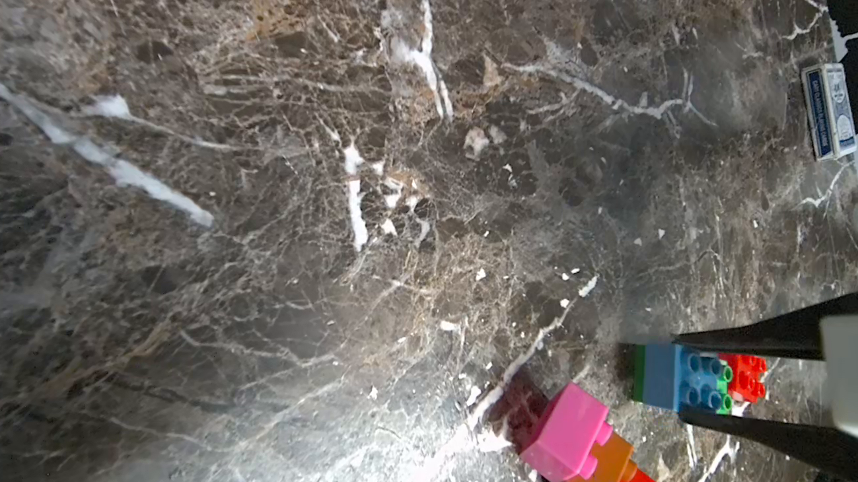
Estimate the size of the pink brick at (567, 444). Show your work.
Actual size ≈ 3.9 cm
Endpoints: (546, 478), (597, 400)
Size in the image = √((597 − 546)² + (478 − 400)²) = 93 px
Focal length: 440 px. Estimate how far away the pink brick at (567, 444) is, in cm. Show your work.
Depth = focal length × actual size / size in the image = 440 × 3.9 / 93 = 18.5 cm
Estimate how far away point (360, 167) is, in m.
0.178
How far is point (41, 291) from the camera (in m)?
0.122
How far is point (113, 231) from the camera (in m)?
0.132
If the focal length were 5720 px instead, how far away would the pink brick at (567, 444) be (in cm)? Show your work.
Depth = focal length × actual size / size in the image = 5720 × 3.9 / 93 = 239.9 cm
